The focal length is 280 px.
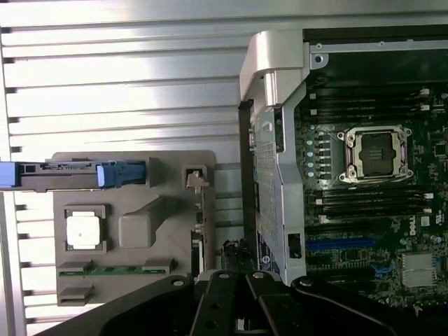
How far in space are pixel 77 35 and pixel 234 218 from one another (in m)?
0.330

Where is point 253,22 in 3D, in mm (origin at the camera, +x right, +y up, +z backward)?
(40, 202, -372)

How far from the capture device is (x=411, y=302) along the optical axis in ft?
1.234

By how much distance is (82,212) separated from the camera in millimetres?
359

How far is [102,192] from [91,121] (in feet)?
0.325

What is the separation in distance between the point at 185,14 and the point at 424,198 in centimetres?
40.5

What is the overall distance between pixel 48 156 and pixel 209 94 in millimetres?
238

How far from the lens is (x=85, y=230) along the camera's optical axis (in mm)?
357

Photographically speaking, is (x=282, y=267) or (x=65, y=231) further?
(x=65, y=231)

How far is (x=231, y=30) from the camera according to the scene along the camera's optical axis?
1.222 ft

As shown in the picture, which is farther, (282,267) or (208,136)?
(208,136)

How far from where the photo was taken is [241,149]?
0.364 m

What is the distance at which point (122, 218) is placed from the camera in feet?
0.775

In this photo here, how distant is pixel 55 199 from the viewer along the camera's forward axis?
0.369 m

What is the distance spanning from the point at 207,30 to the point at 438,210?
401 mm

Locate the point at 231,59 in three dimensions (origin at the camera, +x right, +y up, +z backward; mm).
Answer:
(11, 152, -374)

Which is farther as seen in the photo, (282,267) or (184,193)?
(184,193)

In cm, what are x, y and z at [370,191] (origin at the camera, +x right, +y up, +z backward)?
(19.6, -2.7, -36.6)

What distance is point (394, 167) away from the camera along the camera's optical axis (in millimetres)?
363

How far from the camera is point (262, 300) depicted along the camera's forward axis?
3.48 inches

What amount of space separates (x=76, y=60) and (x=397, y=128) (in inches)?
17.50
